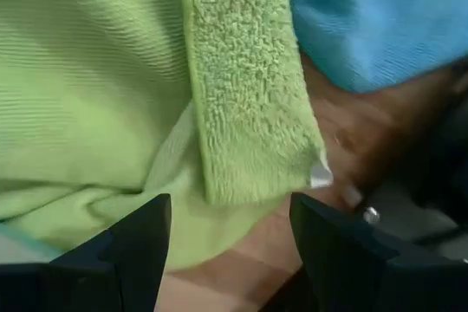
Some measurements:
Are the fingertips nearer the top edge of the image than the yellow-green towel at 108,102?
no
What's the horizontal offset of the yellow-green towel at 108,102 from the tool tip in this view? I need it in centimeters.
left by 5.9 cm
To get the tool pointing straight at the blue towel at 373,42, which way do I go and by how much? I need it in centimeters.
right by 7.4 cm, up by 6.1 cm
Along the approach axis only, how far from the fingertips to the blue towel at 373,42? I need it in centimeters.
5.6 cm
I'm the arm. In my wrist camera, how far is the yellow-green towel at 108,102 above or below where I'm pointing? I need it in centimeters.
up by 3.2 cm
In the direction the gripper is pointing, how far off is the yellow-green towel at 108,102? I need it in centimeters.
4.6 cm
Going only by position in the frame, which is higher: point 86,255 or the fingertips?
the fingertips
